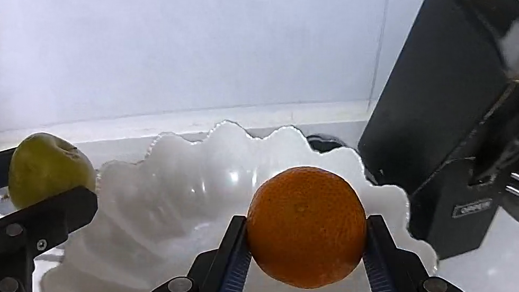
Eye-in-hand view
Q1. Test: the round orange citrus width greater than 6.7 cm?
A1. Nope.

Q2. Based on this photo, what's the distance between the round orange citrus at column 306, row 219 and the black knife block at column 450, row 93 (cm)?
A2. 14.7

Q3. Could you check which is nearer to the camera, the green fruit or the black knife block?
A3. green fruit

